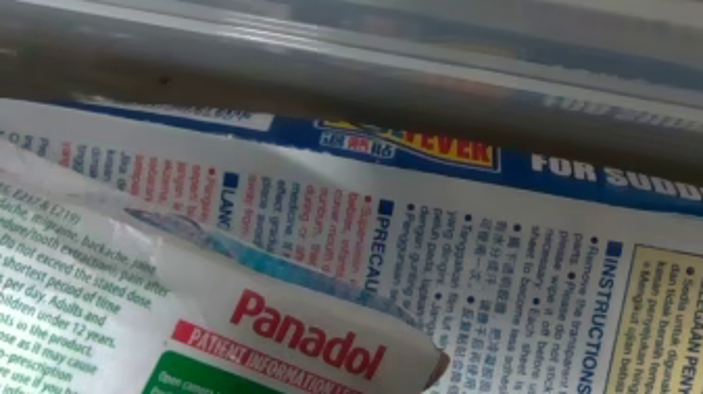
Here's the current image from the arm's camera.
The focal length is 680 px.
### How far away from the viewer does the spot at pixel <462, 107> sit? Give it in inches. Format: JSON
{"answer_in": 5.5}

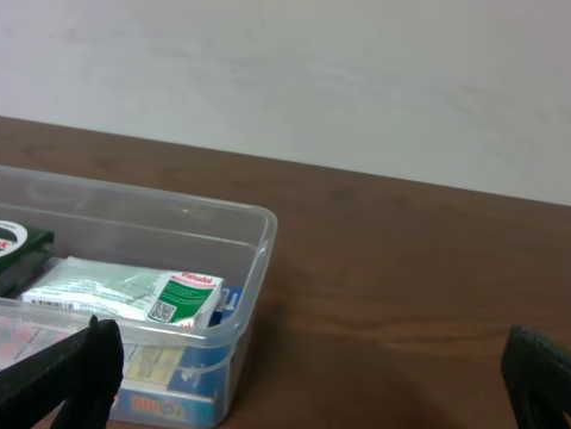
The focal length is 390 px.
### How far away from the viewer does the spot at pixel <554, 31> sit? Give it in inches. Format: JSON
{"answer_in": 18.2}

